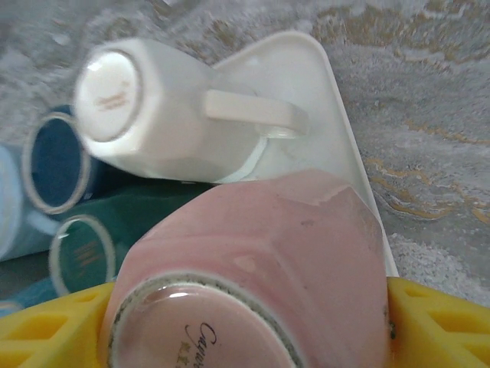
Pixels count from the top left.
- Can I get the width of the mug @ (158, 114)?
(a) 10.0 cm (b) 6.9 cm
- b
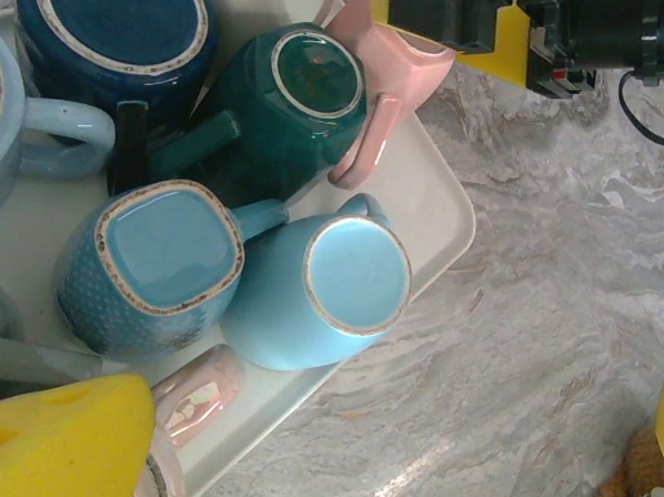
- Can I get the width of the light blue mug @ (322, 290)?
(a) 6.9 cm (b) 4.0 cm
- a
